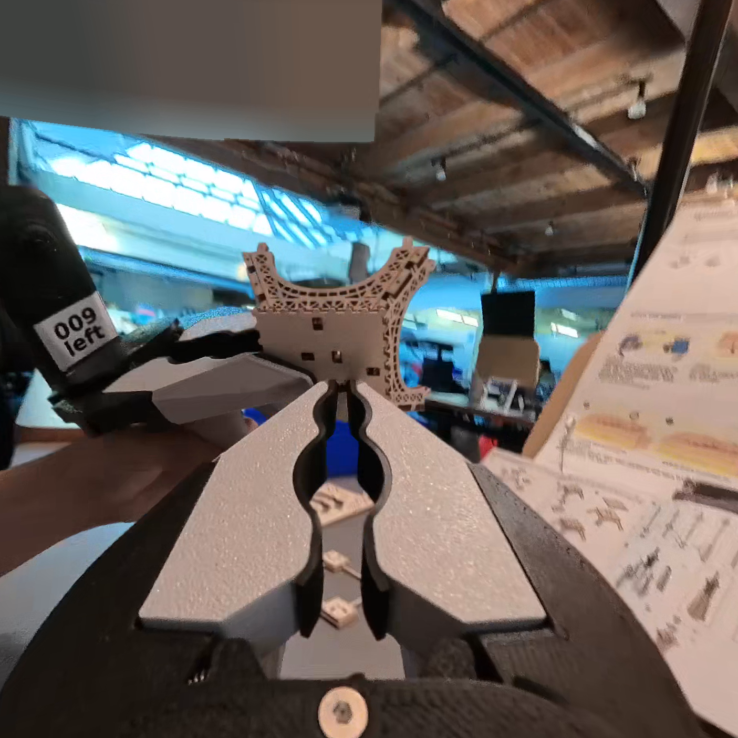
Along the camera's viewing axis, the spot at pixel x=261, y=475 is 3.4 inches out.
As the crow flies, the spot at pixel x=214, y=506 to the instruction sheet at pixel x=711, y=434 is 20.5 inches.
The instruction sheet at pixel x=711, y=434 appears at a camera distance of 17.4 inches.
